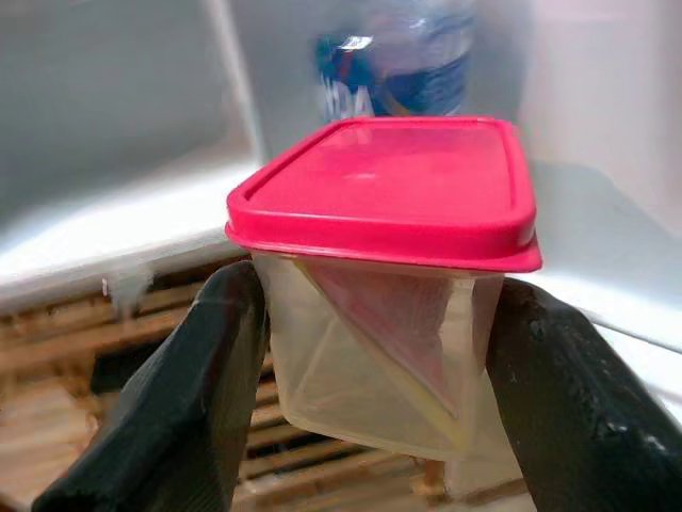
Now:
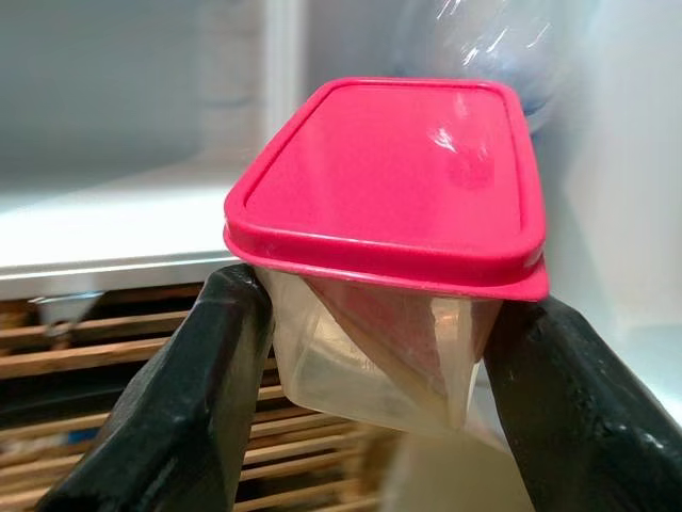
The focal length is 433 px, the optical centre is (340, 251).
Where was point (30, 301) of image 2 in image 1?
[95, 280]
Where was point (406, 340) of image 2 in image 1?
on the gripper
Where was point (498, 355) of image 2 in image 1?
on the gripper
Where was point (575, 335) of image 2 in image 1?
on the gripper
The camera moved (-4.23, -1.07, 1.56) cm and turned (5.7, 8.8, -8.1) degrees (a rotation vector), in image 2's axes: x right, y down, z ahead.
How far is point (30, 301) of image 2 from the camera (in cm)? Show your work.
Same point in image 1: (95, 280)
Lens distortion: small
Corrected for the turn = (95, 280) rotated by (-5.7, -8.8, 8.1) degrees = (-10, 285)
Parallax in x = -10 − 30 = -40 px
Pixels from centre = -10 − 340 = -350 px
Depth = (focal length × move right − pixels from centre × move ahead) / parallax = (433 × (-4.23) − (-350) × 1.56) / (-40) = (-1831.59 − (-546)) / (-40) = -1285.59 / (-40) = 32.1 cm
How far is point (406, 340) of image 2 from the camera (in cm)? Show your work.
Same point in image 1: it moves with the camera, so can't triangulate
Estimated depth ≈ 9.3 cm
